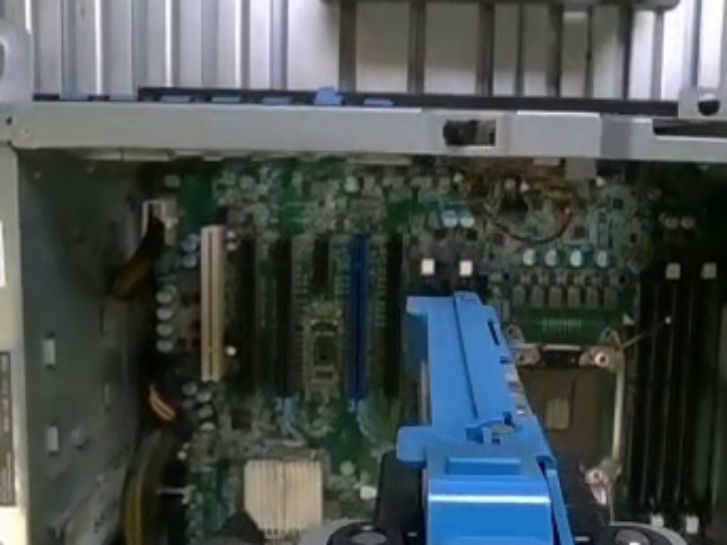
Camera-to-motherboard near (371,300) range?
18.8 inches
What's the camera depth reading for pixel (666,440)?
19.0 inches
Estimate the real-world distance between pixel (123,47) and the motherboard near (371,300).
8.0 inches
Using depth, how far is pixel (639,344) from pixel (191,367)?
10.1 inches
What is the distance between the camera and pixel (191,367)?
19.1 inches
